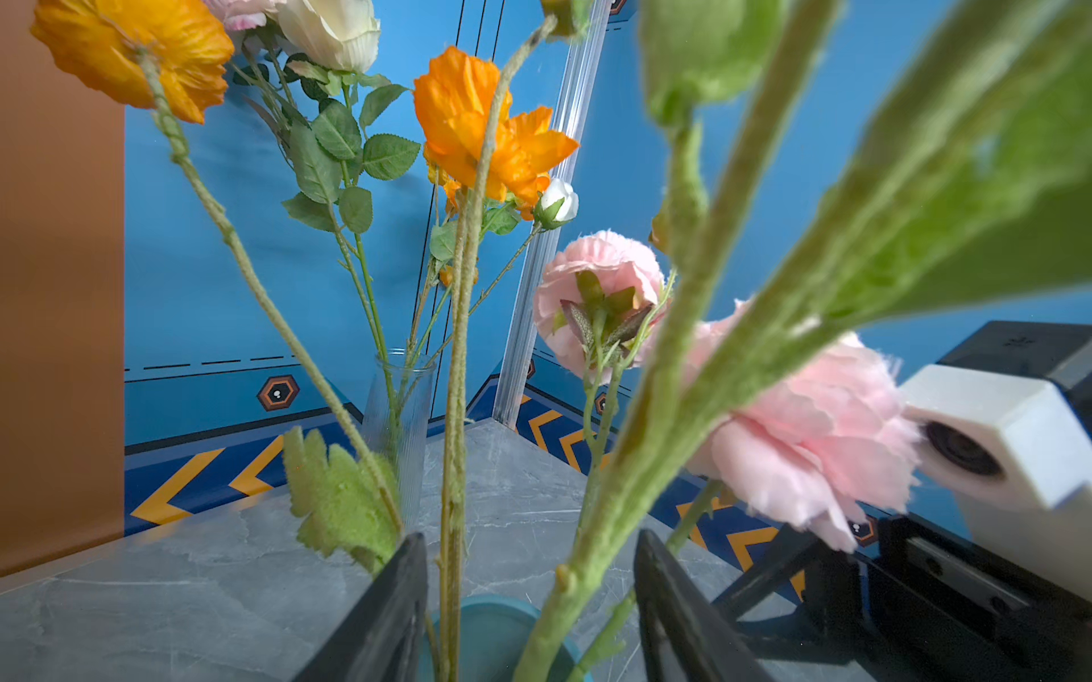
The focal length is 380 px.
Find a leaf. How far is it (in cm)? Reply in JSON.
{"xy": [388, 150], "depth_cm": 31.7}
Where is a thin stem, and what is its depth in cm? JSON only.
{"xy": [168, 124], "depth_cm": 14.9}
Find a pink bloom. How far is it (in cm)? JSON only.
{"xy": [608, 254], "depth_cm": 19.4}
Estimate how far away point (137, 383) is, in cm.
37.4
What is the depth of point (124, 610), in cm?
31.6
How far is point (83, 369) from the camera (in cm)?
34.1
